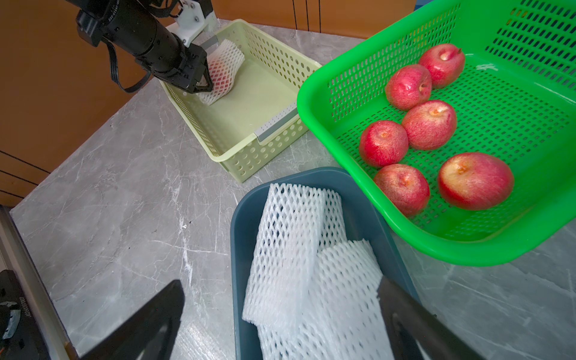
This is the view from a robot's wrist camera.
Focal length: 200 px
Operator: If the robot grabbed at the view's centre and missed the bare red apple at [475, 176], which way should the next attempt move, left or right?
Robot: right
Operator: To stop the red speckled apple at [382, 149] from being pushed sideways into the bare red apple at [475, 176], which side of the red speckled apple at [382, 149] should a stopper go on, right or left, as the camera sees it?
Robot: right
